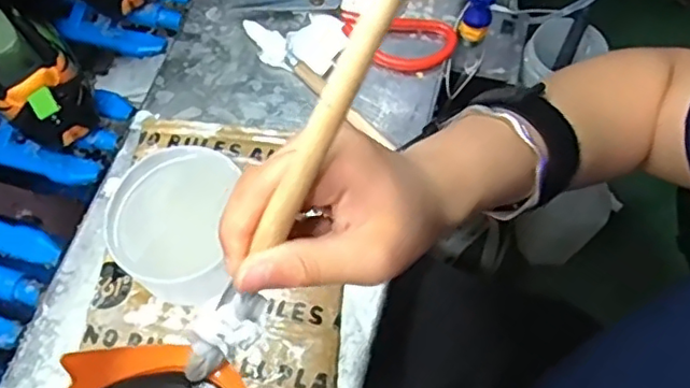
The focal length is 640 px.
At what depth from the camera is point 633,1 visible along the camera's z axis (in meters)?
1.545

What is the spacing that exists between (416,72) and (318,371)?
0.262m

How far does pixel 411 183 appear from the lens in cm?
26.5

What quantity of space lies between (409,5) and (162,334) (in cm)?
35.2

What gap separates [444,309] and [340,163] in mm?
339

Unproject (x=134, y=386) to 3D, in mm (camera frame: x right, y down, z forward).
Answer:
(-91, 82, 279)

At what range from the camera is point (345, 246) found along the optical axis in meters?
0.247

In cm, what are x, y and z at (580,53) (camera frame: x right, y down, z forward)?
(24.1, -14.5, 65.0)

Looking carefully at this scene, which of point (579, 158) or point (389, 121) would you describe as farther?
point (389, 121)

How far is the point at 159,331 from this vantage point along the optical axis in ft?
1.471

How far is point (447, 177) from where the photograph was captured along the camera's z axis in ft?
0.976

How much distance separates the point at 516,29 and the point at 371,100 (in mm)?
210

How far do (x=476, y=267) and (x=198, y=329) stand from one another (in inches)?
15.26

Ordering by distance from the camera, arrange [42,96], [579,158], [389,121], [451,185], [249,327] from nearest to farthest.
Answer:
[249,327] → [451,185] → [579,158] → [42,96] → [389,121]

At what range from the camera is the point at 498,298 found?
580 mm

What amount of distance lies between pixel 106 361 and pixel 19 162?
0.359m

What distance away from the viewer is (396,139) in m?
0.519

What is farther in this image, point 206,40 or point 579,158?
point 206,40

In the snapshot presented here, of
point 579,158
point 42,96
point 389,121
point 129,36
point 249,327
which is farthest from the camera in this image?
point 129,36

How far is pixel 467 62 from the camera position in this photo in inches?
24.44

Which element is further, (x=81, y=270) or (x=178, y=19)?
(x=178, y=19)

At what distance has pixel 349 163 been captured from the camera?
0.797ft

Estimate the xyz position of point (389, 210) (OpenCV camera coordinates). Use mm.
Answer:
(17, 6, 253)
